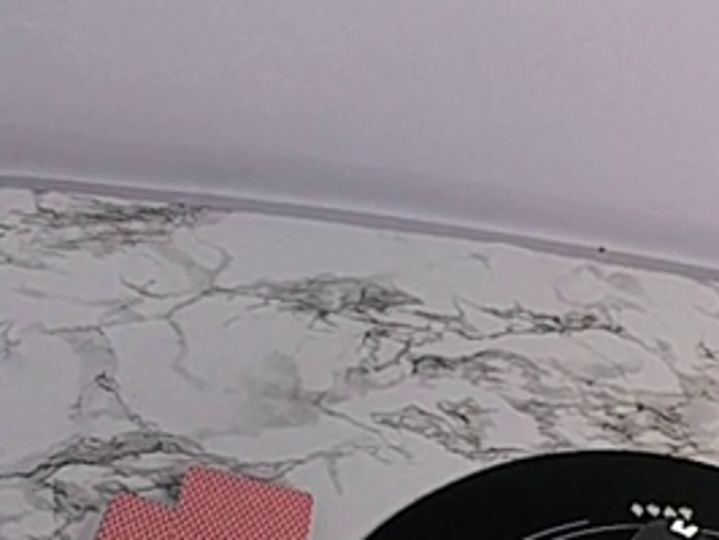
Distance of the spot at (363, 25) from camera < 100 centimeters? (Y/N)
Answer:
Y
Distance of the spot at (79, 268) from camera < 27 centimeters? (Y/N)
Answer:
N
Distance of the spot at (352, 463) from camera < 64 centimeters? (Y/N)
Answer:
Y
Distance of the spot at (714, 122) from camera < 100 centimeters? (Y/N)
Answer:
Y
Distance of the spot at (471, 444) from camera < 29 centimeters? (Y/N)
Answer:
N
